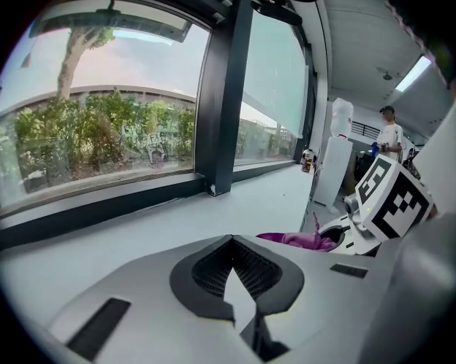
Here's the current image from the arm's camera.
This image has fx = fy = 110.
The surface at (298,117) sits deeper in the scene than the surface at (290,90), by 392 millimetres.
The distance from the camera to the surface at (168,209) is 253 millimetres.
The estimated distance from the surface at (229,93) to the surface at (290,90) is 1082 millimetres.
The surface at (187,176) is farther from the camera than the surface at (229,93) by 94 millimetres.
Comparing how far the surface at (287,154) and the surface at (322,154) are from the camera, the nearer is the surface at (287,154).
